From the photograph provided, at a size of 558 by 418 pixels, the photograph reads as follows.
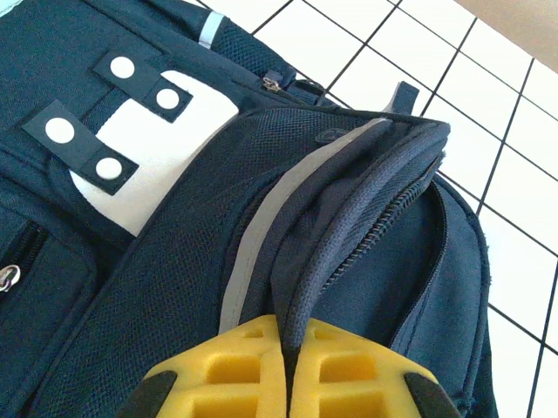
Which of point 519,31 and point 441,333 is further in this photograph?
point 519,31

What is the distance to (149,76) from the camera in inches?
8.97

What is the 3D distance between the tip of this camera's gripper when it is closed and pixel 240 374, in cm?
2.3

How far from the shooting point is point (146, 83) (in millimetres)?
226

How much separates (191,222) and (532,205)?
387mm

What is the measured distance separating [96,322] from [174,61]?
17.7cm

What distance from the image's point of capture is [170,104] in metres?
0.227

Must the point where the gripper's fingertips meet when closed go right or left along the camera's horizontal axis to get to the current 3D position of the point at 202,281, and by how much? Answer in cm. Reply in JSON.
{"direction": "left", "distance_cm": 3.3}

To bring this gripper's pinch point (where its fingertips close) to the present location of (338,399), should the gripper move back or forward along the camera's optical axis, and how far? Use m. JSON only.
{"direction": "back", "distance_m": 0.035}

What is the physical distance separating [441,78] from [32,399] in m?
0.478

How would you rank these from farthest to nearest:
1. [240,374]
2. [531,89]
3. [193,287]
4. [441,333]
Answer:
1. [531,89]
2. [441,333]
3. [193,287]
4. [240,374]

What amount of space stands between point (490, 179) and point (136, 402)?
416 mm

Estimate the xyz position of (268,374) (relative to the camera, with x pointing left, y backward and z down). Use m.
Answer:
(0.002, -0.064, 0.030)

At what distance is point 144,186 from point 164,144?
32 mm

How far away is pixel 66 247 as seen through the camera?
184 mm

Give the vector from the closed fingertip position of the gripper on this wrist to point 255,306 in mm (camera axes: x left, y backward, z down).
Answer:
(7, -2, -8)

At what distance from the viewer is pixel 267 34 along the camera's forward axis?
371mm

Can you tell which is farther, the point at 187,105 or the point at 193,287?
the point at 187,105

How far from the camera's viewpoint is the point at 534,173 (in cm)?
39.8

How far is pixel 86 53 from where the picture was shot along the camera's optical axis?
221mm

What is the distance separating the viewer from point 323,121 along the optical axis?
191mm

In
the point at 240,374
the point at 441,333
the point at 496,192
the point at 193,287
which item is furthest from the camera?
the point at 496,192

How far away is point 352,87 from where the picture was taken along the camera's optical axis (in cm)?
37.4

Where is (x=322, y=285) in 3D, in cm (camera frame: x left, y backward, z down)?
(-1.0, -7.8, 1.7)

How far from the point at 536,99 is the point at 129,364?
0.555m

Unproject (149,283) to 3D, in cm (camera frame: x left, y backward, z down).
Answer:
(5.8, -15.5, 3.3)

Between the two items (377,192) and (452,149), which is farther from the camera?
(452,149)
